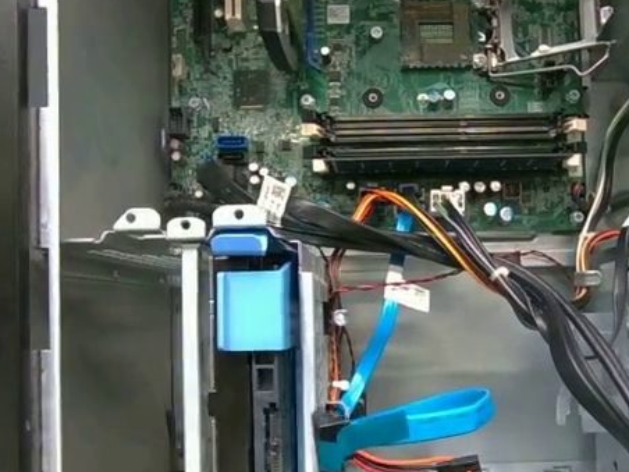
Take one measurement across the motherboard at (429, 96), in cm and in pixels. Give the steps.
Actual span ≈ 24.3 cm
Opposite edges: (173, 96), (586, 96)
Span in pixels = 586 - 173 = 413 px
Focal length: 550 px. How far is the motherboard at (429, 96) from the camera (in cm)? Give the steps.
Distance from the camera = focal length × actual span / span in pixels = 550 × 24.3 / 413 = 32.4 cm
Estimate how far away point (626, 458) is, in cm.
28.7
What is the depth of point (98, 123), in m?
0.23
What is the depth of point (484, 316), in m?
0.34
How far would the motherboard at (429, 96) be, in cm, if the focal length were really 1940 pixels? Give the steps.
Distance from the camera = focal length × actual span / span in pixels = 1940 × 24.3 / 413 = 114.1 cm
